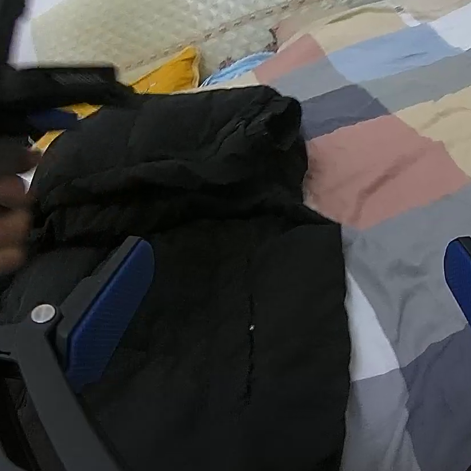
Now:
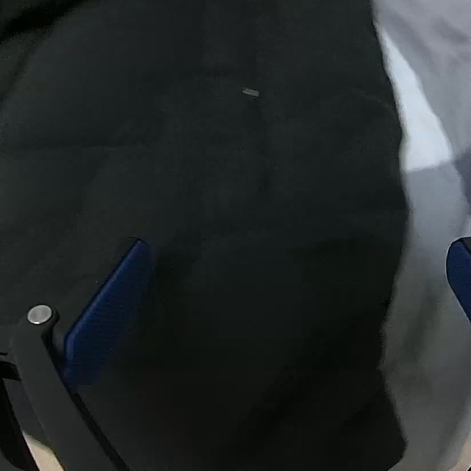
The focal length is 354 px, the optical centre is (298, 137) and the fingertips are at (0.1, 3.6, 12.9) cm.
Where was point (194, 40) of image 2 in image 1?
[213, 285]
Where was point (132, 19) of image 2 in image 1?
[170, 262]
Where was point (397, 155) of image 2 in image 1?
[348, 372]
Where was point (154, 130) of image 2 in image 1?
[175, 347]
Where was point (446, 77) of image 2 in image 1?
[398, 308]
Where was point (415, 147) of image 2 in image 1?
[367, 362]
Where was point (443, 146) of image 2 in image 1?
[392, 359]
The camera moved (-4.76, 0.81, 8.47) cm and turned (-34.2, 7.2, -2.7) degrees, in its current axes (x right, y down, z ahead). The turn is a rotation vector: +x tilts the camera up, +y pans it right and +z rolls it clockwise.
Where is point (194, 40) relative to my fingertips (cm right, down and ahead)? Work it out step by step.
Match in image 1: (213, 285)
Lens distortion: too large to triangulate
Depth by eye: about 19.8 cm
Right of the camera: about -6.2 cm
Down from the camera: about -5.7 cm
From the fingertips = (right, down, depth) - fingertips = (-6.2, -5.7, 19.8) - (0.1, 3.6, 12.9) = (-6.3, -9.3, 6.9) cm
Between the fingers? no
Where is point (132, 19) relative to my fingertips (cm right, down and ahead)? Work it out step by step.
Match in image 1: (170, 262)
Lens distortion: too large to triangulate
Depth by eye: about 21.3 cm
Right of the camera: about -11.4 cm
Down from the camera: about -8.1 cm
From the fingertips = (right, down, depth) - fingertips = (-11.4, -8.1, 21.3) - (0.1, 3.6, 12.9) = (-11.5, -11.7, 8.4) cm
Between the fingers? no
